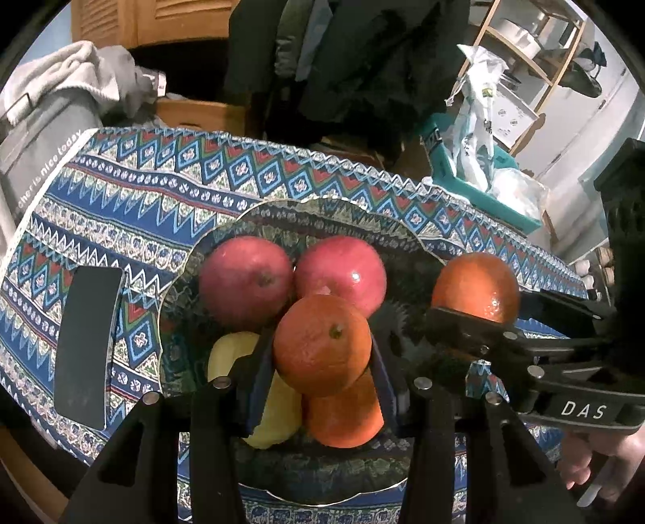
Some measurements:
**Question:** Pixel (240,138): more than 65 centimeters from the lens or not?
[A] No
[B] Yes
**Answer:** [A]

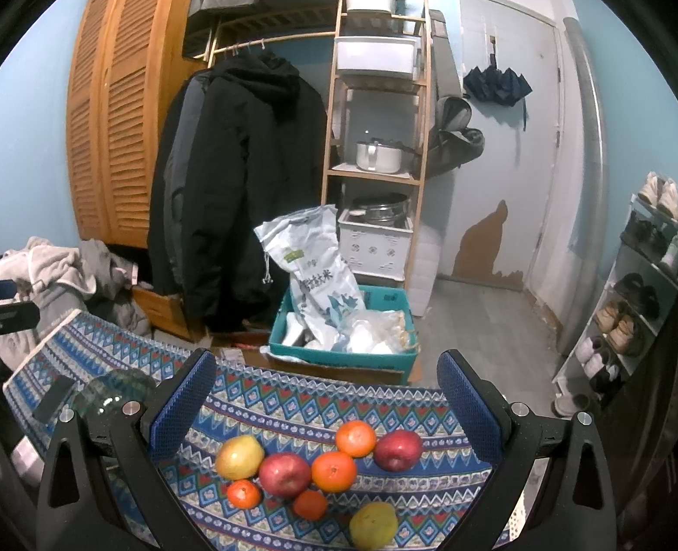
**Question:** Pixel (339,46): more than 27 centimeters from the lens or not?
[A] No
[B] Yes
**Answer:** [B]

